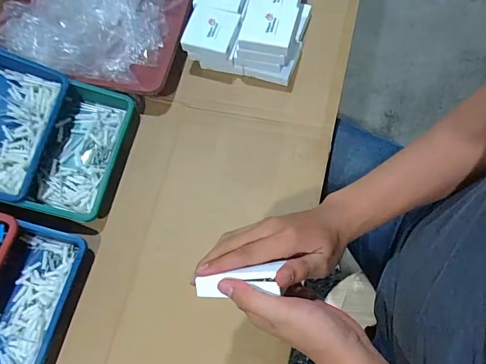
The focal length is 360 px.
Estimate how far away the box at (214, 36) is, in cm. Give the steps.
Edges: (182, 34), (237, 34)
Physical size ≈ 9.8 cm
Apparent size = 237 − 182 = 55 px
Depth = focal length × physical size ÷ apparent size = 360 × 9.8 ÷ 55 = 64.1 cm
